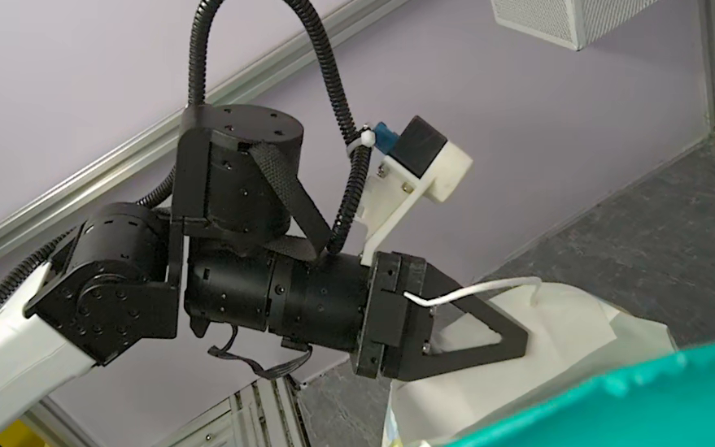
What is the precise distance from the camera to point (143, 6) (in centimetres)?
55.0

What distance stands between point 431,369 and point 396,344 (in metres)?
0.044

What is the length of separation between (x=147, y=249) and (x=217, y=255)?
0.040 meters

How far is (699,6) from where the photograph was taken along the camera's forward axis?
772 millimetres

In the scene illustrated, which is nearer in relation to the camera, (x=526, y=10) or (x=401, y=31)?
(x=526, y=10)

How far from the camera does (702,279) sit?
65.8 centimetres

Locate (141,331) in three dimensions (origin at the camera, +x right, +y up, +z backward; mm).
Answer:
(-125, -58, -297)

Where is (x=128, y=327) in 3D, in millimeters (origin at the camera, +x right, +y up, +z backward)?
(-132, -55, -295)

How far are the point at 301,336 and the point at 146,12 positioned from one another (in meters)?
0.400

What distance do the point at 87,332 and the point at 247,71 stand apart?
369 mm

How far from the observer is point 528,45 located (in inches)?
28.12

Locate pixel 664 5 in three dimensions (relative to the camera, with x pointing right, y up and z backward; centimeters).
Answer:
(37.5, 25.4, -75.3)

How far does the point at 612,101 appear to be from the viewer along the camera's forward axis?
2.576ft

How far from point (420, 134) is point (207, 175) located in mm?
134

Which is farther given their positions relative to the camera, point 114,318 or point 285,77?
point 285,77

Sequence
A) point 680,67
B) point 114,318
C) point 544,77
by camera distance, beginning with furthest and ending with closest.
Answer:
point 680,67 > point 544,77 > point 114,318

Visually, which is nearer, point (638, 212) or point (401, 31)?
point (401, 31)

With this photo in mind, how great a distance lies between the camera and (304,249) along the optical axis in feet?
1.059

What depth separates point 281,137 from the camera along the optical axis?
0.939ft

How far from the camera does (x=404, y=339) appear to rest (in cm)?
32.2

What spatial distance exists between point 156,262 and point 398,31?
0.446m

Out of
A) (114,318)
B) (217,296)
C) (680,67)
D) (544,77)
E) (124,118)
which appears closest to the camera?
(114,318)

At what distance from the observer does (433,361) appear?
33.1 cm
